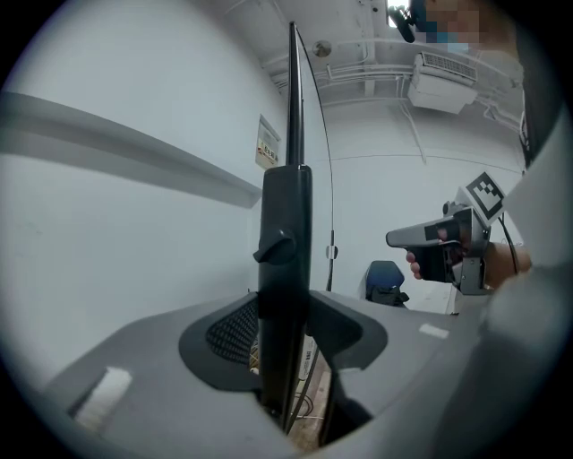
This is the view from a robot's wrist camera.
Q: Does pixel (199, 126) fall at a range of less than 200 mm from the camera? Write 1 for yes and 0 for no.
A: 0
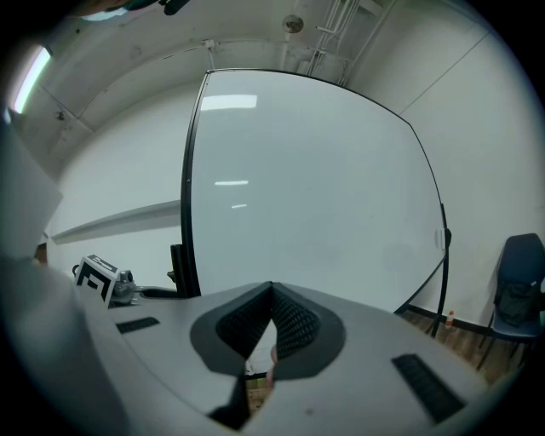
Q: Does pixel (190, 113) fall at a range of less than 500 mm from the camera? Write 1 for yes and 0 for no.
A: 0
